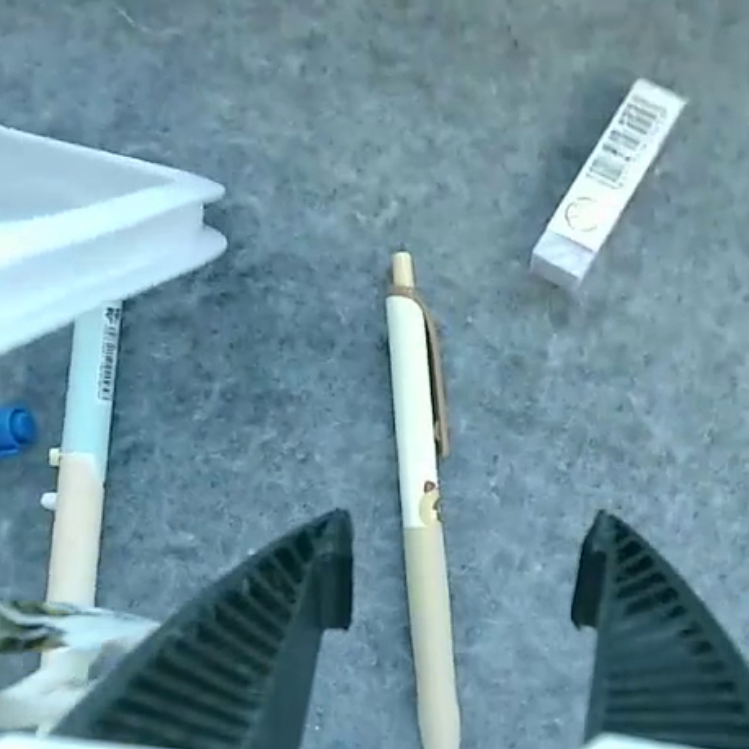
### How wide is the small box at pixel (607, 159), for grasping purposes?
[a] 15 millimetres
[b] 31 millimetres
a

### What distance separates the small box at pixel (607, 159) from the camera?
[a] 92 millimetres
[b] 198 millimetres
b

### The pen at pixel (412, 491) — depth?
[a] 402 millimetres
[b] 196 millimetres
b

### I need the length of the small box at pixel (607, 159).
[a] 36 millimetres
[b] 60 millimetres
b

